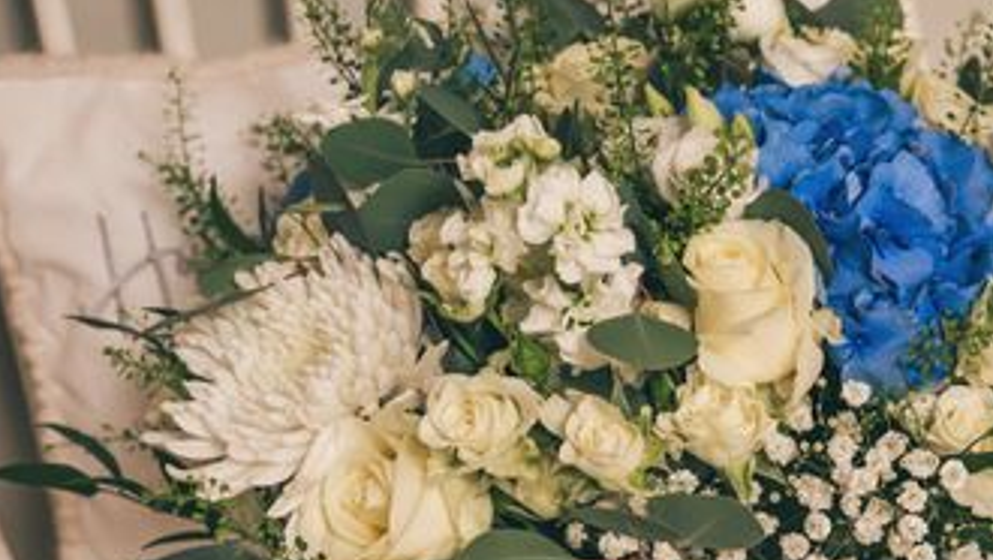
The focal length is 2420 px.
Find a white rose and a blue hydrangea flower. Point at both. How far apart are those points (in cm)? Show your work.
White rose: pixel (380, 504), depth ≈ 75.3 cm
Blue hydrangea flower: pixel (883, 215), depth ≈ 75.4 cm
Offset across the image ≈ 18.0 cm
Depth offset = 75.4 - 75.3 = 0.1 cm
Total distance = √(offset across the image² + depth offset²) = √(18.0² + 0.1²) = 18.0 cm
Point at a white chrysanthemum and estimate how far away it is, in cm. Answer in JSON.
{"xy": [290, 365], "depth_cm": 77.6}
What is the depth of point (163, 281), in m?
0.947
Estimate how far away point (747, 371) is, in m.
0.747
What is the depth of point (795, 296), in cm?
74.5
